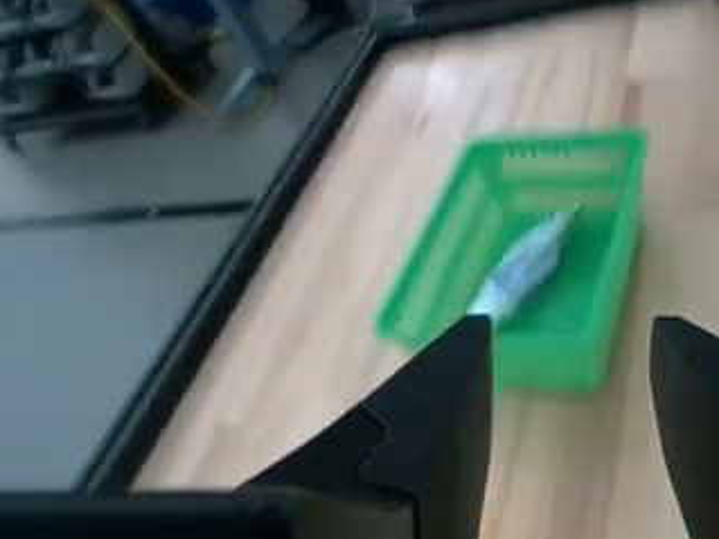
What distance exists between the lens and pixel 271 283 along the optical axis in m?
0.527

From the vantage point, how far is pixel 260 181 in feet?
8.073

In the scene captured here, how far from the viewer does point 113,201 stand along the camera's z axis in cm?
278.7

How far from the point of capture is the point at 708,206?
0.393 meters

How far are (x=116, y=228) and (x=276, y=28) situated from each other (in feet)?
3.923

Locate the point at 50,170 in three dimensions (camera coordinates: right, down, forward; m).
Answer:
(-1.226, -0.412, 3.249)

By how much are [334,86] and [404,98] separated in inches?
2.86

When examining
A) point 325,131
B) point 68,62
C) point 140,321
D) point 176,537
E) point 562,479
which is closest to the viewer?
point 176,537

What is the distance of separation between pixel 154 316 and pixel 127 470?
1.773 meters

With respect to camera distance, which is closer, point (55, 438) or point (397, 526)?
point (397, 526)

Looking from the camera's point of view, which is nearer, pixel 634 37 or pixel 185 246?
pixel 634 37

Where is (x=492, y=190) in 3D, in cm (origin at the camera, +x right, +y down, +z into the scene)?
(8.1, -4.8, 43.6)

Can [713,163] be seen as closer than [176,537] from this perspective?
No

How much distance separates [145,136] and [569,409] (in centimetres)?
296.1

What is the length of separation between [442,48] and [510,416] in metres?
0.417

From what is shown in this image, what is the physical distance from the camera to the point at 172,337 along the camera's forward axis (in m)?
0.503

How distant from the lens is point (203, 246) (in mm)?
2322

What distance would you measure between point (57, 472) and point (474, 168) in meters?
1.734

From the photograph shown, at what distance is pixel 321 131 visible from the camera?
63.0 centimetres

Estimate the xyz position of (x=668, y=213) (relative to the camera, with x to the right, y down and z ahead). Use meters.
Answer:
(0.181, -0.033, 0.404)

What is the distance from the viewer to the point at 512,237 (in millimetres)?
440

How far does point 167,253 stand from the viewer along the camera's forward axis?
2.379 m

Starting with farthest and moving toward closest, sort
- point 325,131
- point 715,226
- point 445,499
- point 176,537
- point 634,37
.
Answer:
point 325,131, point 634,37, point 715,226, point 445,499, point 176,537
